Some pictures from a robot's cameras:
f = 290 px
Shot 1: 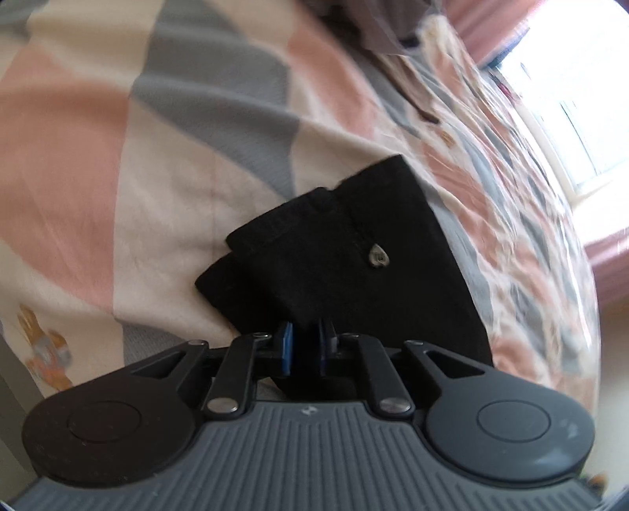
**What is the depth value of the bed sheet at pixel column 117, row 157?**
Estimated at 13.2 cm.

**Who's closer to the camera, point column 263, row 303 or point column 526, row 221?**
That's point column 263, row 303.

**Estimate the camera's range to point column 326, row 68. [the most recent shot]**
It's about 23.2 cm away.

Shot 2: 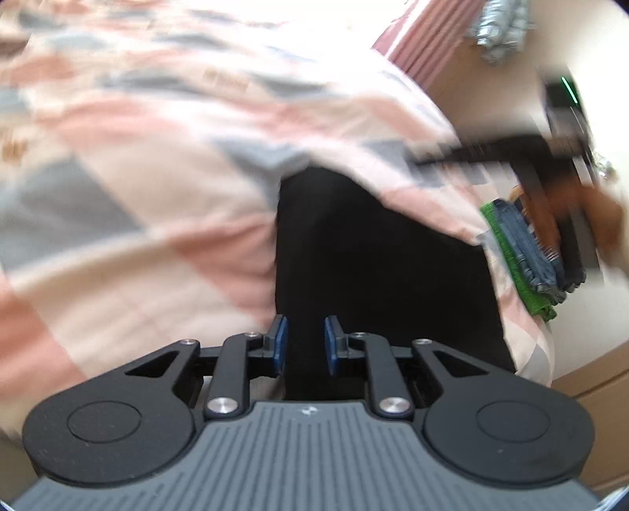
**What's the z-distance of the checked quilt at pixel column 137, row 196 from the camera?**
22.3 cm, roughly.

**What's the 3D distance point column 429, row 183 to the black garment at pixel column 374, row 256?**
Approximately 33.1 cm.

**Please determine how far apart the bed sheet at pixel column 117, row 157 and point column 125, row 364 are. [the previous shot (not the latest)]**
11.0 cm or so.

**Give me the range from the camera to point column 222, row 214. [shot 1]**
Point column 222, row 214 sits about 16.1 cm away.

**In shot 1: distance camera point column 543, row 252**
Somewhere near 53.9 cm.

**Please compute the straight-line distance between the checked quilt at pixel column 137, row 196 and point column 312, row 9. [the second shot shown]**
Approximately 264.1 cm.

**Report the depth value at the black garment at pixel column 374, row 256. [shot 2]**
That's 26.3 cm.

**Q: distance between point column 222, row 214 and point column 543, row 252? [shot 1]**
Straight line: 72.1 cm.

